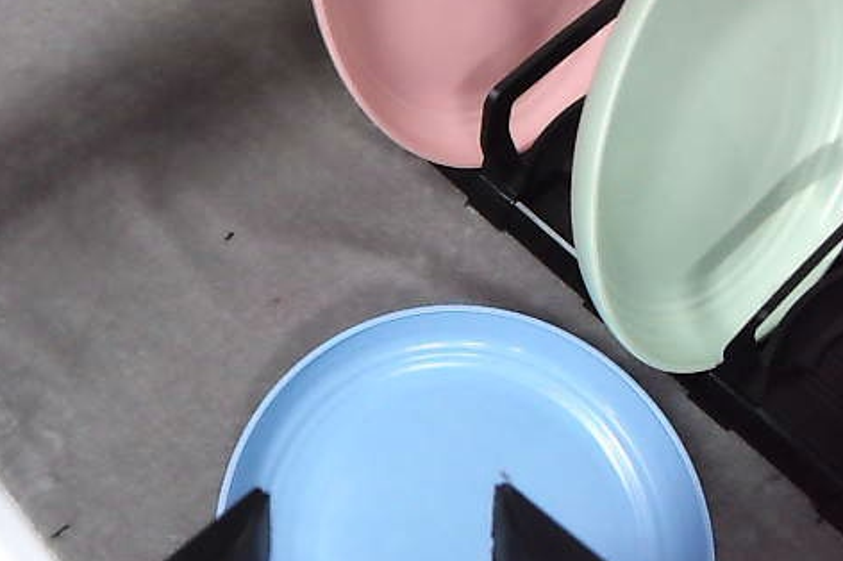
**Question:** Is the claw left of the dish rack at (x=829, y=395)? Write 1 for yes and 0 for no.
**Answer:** 1

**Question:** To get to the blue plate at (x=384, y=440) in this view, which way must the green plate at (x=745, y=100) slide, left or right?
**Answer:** Left

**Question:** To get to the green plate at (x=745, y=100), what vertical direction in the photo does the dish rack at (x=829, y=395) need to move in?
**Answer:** Up

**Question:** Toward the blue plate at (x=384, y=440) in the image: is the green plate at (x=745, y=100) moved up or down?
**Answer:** Down

